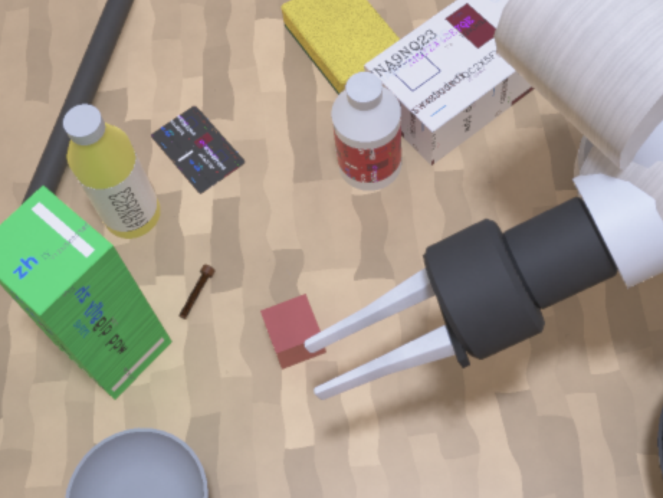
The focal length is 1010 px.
Question: Can you tell if the block near column 291, row 330 is closer to the camera than the surface at column 262, row 117? Format: JSON
Answer: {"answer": true}

Question: Camera distance of the surface at column 544, row 449, in centimeters? Format: JSON
Answer: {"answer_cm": 81.5}

Question: What's the distance to the surface at column 414, row 69 from the camera position, in centimeters? Format: JSON
Answer: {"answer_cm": 91.2}

Question: Quick one: depth of the bottle near column 110, row 173, in centimeters? Format: JSON
Answer: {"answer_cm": 82.7}

Question: For this image, determine the depth of the box near column 75, row 290. Measure in centimeters. Format: JSON
Answer: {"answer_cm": 70.2}

Question: Distance of the surface at column 225, row 405 from the lens, in centimeters? Format: JSON
Answer: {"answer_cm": 85.1}

Question: Give the depth of the surface at column 35, row 29 relative to the camera. Measure in centimeters. Format: JSON
Answer: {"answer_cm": 104.0}

Question: Checking: how far is the surface at column 401, row 45 from my camera right now, in centimeters? Format: JSON
Answer: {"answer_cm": 92.4}

